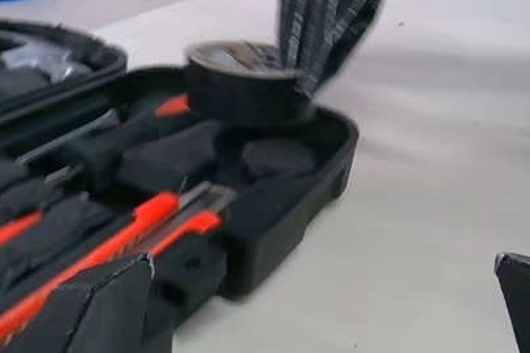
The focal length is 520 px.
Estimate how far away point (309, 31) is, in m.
0.174
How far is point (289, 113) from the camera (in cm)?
17.7
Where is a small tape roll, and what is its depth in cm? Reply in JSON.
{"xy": [238, 84], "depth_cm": 16.9}
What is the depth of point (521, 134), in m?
0.286
